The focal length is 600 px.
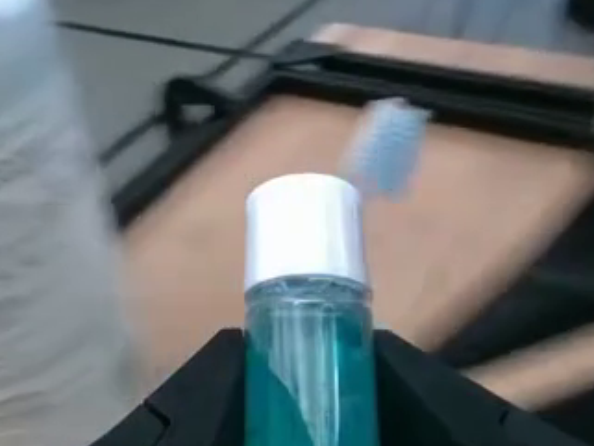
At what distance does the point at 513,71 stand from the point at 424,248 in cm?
27.0

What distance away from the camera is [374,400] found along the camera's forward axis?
9.4 centimetres

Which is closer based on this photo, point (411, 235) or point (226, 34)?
point (411, 235)

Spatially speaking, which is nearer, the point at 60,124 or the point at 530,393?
the point at 60,124

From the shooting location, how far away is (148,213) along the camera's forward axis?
0.44m

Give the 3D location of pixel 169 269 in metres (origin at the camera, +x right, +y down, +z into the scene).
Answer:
(-0.085, 0.031, 0.391)

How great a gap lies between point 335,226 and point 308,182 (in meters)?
0.01

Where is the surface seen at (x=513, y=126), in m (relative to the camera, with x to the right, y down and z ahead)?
(0.173, -0.077, 0.502)

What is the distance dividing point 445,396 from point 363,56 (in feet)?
1.81

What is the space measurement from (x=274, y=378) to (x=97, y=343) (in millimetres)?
180

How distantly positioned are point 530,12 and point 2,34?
3.09 meters

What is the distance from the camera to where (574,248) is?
137 millimetres

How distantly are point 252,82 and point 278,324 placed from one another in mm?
495

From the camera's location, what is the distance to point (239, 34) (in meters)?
2.94

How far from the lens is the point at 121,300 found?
262 millimetres

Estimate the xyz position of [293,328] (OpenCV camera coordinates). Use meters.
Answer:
(-0.001, 0.016, 0.093)

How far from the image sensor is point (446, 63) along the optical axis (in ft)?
1.99

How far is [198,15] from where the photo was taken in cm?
318.4

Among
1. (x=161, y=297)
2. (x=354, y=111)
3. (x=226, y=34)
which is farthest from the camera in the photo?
(x=226, y=34)

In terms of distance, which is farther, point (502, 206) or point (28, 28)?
point (502, 206)

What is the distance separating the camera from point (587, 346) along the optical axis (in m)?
0.33

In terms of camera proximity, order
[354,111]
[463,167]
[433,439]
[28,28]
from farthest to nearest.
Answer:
[354,111] > [463,167] > [28,28] > [433,439]

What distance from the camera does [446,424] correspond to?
0.238 feet
